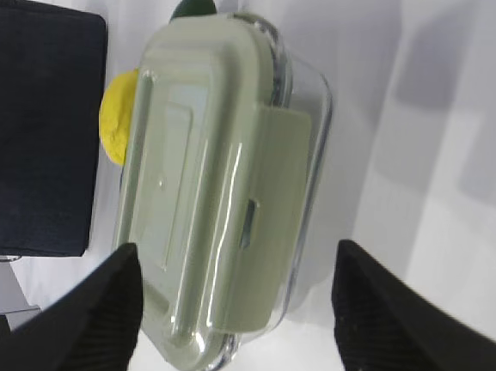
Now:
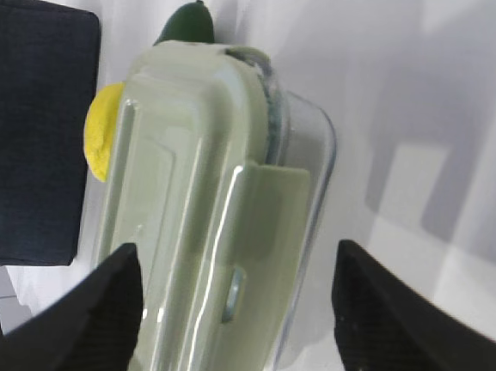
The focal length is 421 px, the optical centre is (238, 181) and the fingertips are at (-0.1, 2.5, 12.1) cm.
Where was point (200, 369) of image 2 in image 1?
[223, 292]
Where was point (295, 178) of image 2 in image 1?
[298, 119]
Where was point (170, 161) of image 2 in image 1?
[188, 117]
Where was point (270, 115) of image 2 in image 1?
[275, 70]
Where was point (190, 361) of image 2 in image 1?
[213, 286]
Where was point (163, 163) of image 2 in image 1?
[181, 122]
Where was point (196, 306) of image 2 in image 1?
[216, 240]
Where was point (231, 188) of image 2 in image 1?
[244, 129]
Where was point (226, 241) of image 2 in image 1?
[241, 177]
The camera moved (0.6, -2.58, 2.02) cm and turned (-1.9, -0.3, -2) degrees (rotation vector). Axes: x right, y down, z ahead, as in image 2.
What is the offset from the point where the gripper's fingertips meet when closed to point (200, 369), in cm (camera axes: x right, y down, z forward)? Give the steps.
Same point in image 1: (223, 292)
Lens distortion: small
With the camera's turn undone = (223, 292) rotated by (1.9, 0.3, 2) degrees = (222, 277)
Parallax in y = 277 − 369 = -92 px
Pixels from centre = 277 − 181 = 96 px
Depth = (focal length × move down − pixels from centre × move ahead) ÷ parallax = (421 × (-2.58) − 96 × 2.02) ÷ (-92) = (-1086.18 − 193.92) ÷ (-92) = -1280.1 ÷ (-92) = 13.9 cm
Right of the camera = (x − centre x) × depth ÷ focal length = (200 − 238) × 13.9 ÷ 421 = -1.3 cm
Down from the camera = (y − centre y) × depth ÷ focal length = (369 − 181) × 13.9 ÷ 421 = 6.2 cm
From the fingertips = (right, down, depth) − fingertips = (-1.3, 6.2, 13.9) − (-0.1, 2.5, 12.1) = (-1.2, 3.7, 1.8) cm
Between the fingers? no
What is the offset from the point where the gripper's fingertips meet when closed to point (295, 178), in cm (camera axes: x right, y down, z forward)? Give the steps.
Same point in image 1: (298, 119)
Lens distortion: small
With the camera's turn undone = (298, 119) rotated by (1.9, 0.3, 2) degrees = (303, 107)
Parallax in y = 107 − 178 = -71 px
Pixels from centre = 107 − 181 = -74 px
Depth = (focal length × move down − pixels from centre × move ahead) ÷ parallax = (421 × (-2.58) − (-74) × 2.02) ÷ (-71) = (-1086.18 − (-149.48)) ÷ (-71) = -936.7 ÷ (-71) = 13.2 cm
Right of the camera = (x − centre x) × depth ÷ focal length = (295 − 238) × 13.2 ÷ 421 = 1.8 cm
Down from the camera = (y − centre y) × depth ÷ focal length = (178 − 181) × 13.2 ÷ 421 = -0.1 cm
From the fingertips = (right, down, depth) − fingertips = (1.8, -0.1, 13.2) − (-0.1, 2.5, 12.1) = (1.9, -2.6, 1.1) cm
Between the fingers? no
